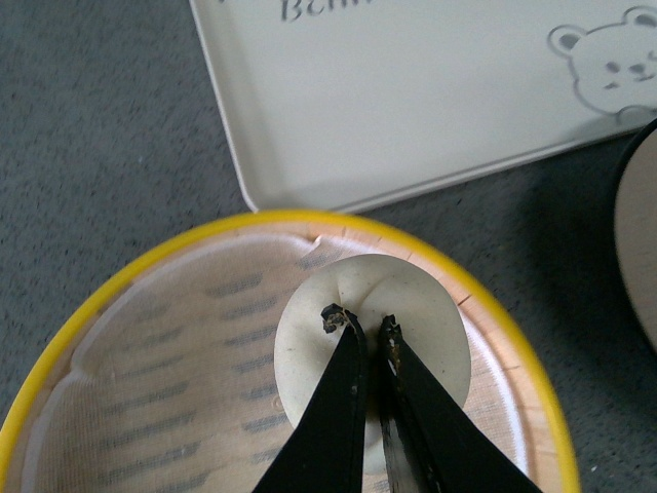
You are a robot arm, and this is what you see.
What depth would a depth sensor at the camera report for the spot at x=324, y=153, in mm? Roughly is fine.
Approximately 270 mm

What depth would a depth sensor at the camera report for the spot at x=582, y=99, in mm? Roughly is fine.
Approximately 292 mm

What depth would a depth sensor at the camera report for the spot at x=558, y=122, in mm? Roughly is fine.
Approximately 283 mm

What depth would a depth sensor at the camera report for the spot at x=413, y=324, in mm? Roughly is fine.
Approximately 99 mm

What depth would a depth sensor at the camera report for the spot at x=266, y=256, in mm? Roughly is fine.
Approximately 203 mm

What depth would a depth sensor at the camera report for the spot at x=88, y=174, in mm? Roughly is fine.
Approximately 269 mm

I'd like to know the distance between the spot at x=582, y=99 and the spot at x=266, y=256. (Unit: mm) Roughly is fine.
Approximately 257 mm

